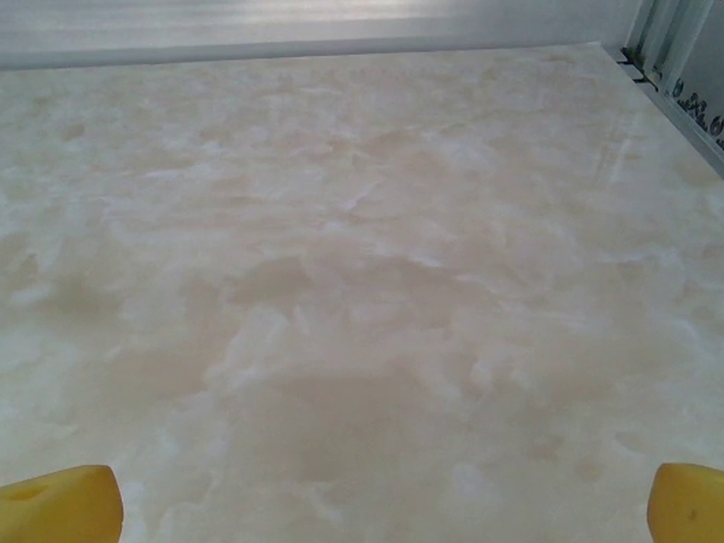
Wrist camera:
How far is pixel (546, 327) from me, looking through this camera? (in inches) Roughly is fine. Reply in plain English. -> Estimated at 9 inches.
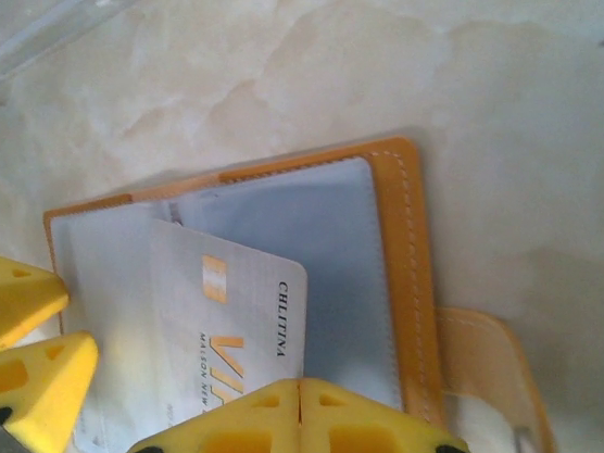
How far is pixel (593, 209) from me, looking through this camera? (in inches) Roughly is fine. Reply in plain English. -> Estimated at 3 inches.
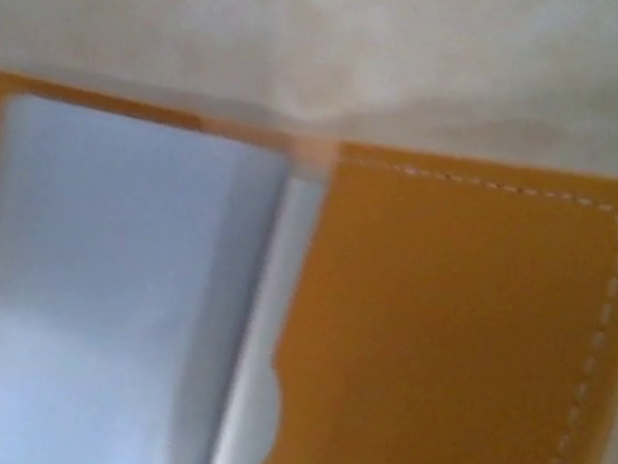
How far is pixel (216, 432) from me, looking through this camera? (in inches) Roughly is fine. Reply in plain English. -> Estimated at 5 inches.
